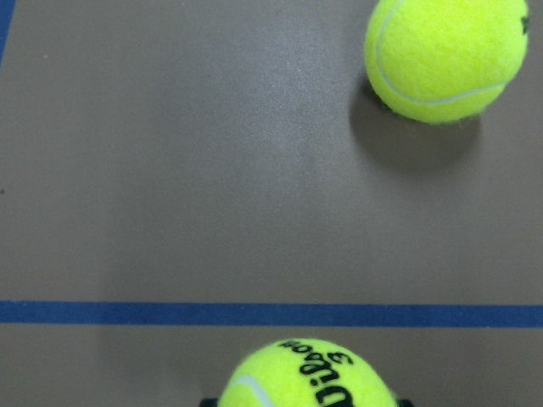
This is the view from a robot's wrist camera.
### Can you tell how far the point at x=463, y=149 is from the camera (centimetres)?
Depth: 20.3 cm.

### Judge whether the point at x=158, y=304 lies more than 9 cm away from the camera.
Yes

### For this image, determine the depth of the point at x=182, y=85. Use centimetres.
21.1 cm, roughly.

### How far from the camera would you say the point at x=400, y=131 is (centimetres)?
20.5 cm.

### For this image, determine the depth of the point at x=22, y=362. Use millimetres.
The depth is 175 mm.

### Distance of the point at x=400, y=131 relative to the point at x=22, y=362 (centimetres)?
approx 21.2 cm

